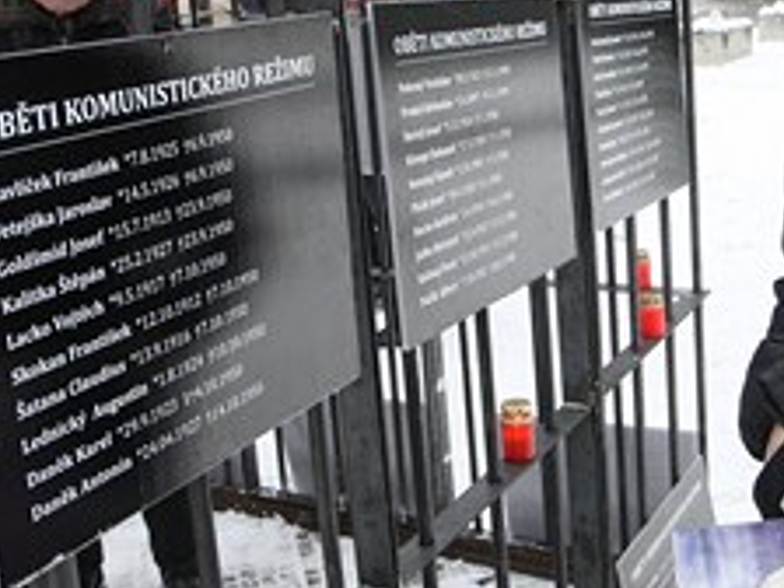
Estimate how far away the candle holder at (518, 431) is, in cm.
232.0
